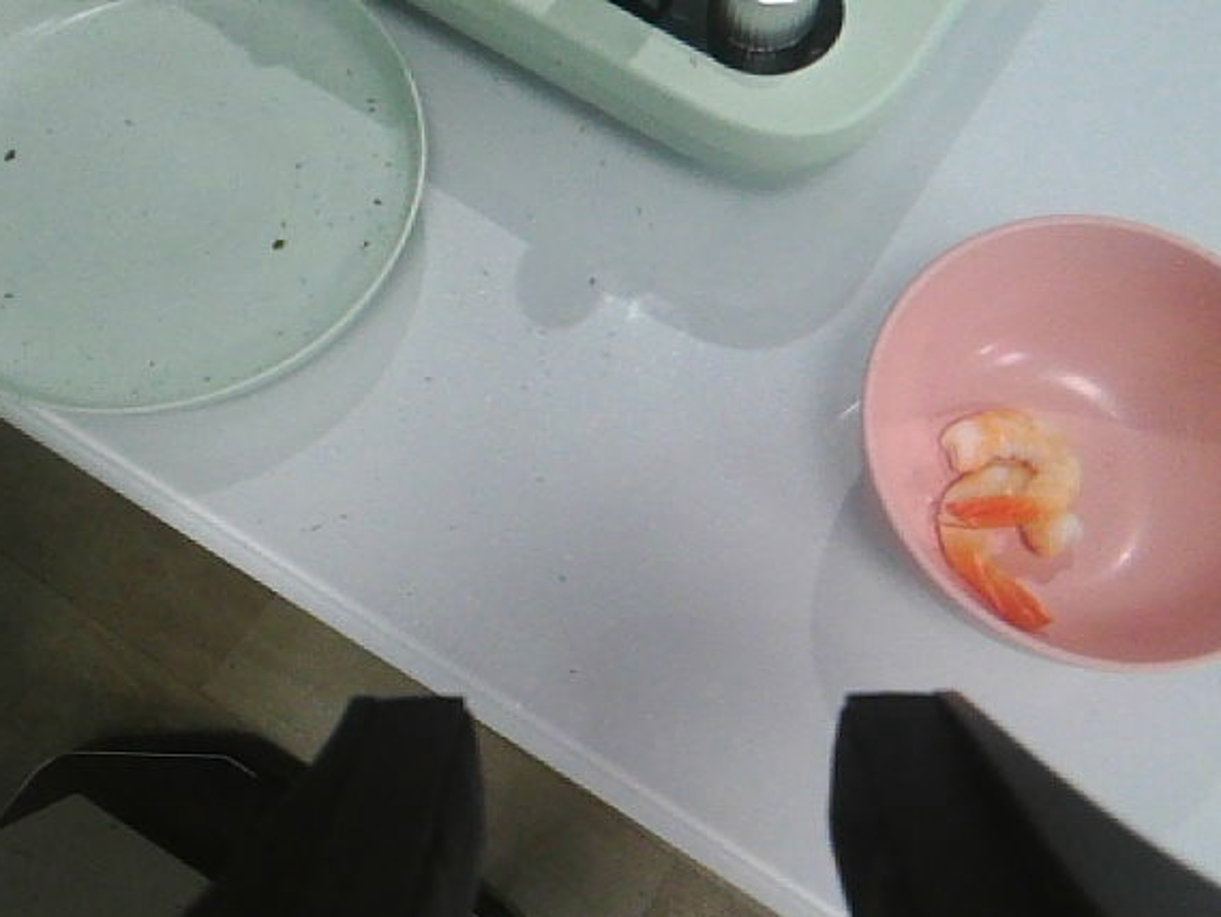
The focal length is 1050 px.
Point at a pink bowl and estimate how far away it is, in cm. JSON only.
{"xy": [1102, 326], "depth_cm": 33.5}
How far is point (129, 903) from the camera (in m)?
0.779
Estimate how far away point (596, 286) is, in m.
0.368
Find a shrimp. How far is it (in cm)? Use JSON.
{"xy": [969, 547], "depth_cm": 32.7}
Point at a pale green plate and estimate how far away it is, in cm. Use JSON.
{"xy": [189, 176], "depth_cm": 37.1}
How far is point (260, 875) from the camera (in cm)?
8.2
